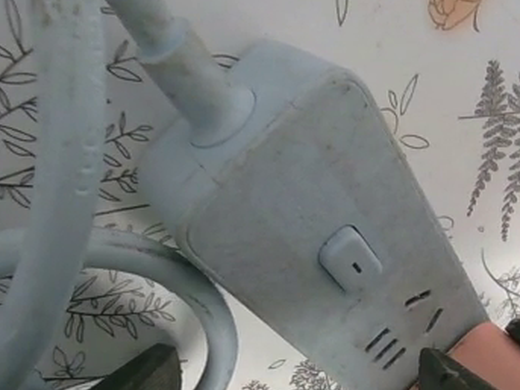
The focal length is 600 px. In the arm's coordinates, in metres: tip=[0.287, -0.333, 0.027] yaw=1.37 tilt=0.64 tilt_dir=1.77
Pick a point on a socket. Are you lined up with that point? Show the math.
Socket: at (305, 213)
Where the gripper would land, going straight down: (296, 356)
Offset right in the image: about -0.005 m
Offset up in the image: about 0.048 m
Image right, in the arm's axes = (cos(yaw), sin(yaw)) = (cos(1.37), sin(1.37)) = (0.199, 0.980)
Image up, in the arm's axes = (-sin(yaw), cos(yaw)) = (-0.980, 0.199)
Move = offset right * image right + offset up * image up = -0.005 * (0.199, 0.980) + 0.048 * (-0.980, 0.199) = (-0.048, 0.005) m
Goal = tip + move = (0.287, -0.333) + (-0.048, 0.005) = (0.239, -0.328) m
Length of the move = sqrt((-0.048)^2 + 0.005^2) = 0.048 m
Lined up (within 0.02 m)? 0.048 >= 0.02, so no
